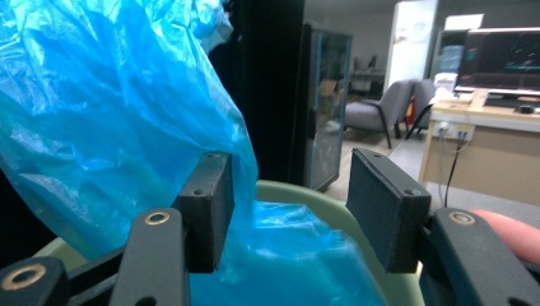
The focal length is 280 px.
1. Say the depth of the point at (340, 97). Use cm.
~190.4 centimetres
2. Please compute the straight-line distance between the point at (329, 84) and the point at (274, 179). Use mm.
~679 millimetres
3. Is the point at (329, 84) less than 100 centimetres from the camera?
no
